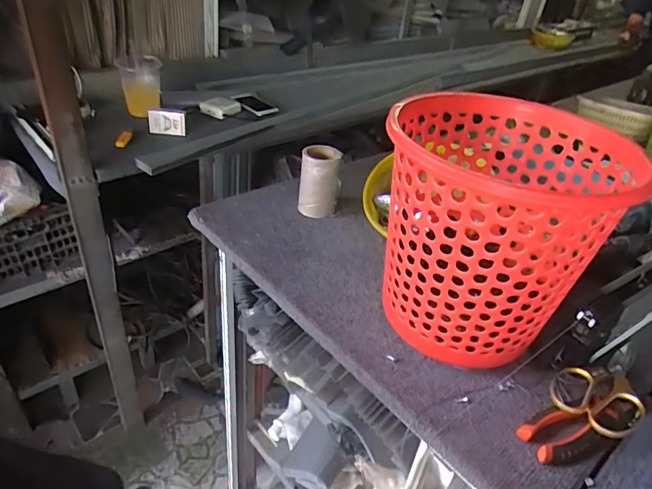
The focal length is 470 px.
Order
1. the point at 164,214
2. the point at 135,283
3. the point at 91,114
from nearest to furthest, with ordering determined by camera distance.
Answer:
the point at 91,114 < the point at 164,214 < the point at 135,283

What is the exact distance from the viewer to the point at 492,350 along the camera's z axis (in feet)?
1.658

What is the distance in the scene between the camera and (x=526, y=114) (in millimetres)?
562

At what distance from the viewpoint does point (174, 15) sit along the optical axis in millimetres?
902

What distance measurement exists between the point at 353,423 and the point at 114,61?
0.910 metres

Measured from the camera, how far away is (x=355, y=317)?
1.928ft

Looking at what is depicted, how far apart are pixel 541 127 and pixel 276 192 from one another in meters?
0.436

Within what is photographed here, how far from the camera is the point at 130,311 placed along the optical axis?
1560 mm

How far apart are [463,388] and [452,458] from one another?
8.3 centimetres

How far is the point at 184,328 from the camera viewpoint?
65.64 inches

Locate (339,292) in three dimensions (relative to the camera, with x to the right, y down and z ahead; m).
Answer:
(0.017, 0.063, 0.618)

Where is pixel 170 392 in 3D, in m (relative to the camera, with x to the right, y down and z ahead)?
(-0.531, 0.505, 1.609)

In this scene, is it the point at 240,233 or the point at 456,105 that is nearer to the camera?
the point at 456,105

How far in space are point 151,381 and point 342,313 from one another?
1.252 m

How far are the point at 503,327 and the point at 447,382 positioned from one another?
9.3cm

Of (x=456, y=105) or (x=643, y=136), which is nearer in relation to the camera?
(x=456, y=105)

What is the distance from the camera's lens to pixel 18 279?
114.8 centimetres

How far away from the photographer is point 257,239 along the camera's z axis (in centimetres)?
69.8

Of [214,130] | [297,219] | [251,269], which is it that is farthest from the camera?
[214,130]

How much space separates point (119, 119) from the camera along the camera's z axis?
108.5cm

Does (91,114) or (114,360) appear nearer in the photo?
(91,114)

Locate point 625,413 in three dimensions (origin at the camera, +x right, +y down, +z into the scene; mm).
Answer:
(312, 176, 492)

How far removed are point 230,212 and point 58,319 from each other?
904 millimetres
